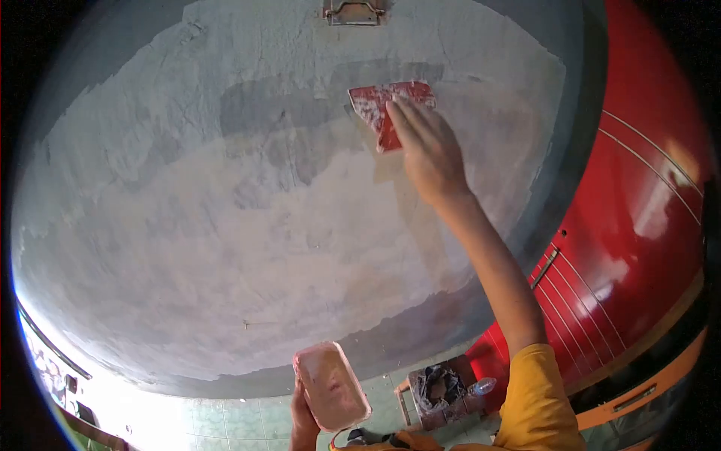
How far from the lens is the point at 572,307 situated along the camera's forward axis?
0.440m

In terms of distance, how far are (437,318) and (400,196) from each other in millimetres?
687

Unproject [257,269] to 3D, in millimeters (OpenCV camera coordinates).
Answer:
(-224, 74, 440)

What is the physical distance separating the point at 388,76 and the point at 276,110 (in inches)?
6.54

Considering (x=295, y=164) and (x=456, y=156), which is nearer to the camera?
(x=456, y=156)

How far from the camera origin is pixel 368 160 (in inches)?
14.31

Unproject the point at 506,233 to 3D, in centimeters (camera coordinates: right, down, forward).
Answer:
(44.4, 0.0, 63.2)

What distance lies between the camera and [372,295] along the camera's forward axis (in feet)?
2.054

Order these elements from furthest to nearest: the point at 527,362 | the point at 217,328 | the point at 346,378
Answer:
the point at 217,328 → the point at 346,378 → the point at 527,362

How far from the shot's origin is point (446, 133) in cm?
27.3

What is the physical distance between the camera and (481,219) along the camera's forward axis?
0.931ft

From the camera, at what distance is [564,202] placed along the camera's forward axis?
0.663 meters

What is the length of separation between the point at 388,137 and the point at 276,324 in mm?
563

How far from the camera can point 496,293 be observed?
0.279 meters

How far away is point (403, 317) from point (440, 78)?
73.2 centimetres

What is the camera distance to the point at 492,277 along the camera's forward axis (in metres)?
0.279

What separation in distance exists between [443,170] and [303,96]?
0.693 ft

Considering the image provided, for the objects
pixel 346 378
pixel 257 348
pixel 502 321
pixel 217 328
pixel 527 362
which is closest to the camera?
pixel 527 362

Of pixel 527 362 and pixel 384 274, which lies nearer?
pixel 527 362

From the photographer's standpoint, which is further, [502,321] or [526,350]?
[502,321]

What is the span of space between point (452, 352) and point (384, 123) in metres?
1.638

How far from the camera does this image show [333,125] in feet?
1.016

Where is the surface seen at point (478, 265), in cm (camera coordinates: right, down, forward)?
(15.5, 4.2, 28.8)
